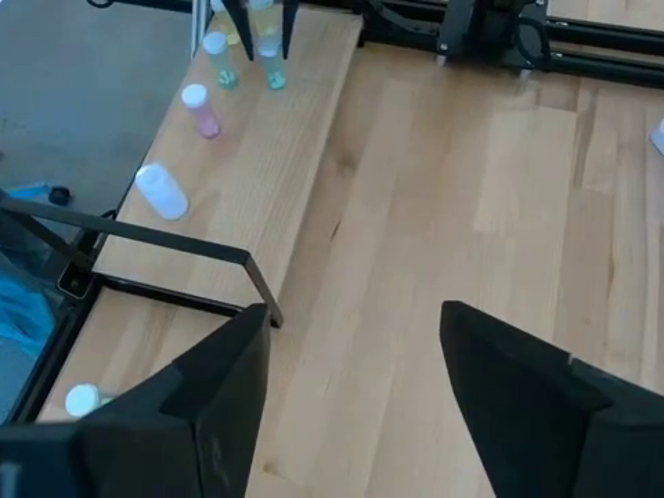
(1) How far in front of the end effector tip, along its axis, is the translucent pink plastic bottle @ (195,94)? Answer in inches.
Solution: Still 15.3 in.
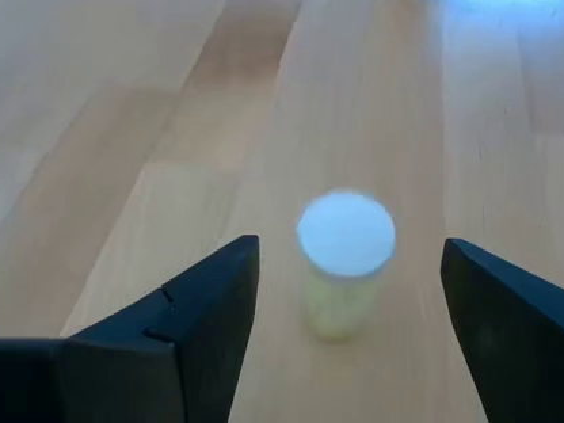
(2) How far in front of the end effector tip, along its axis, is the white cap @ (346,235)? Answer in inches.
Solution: Still 0.4 in.
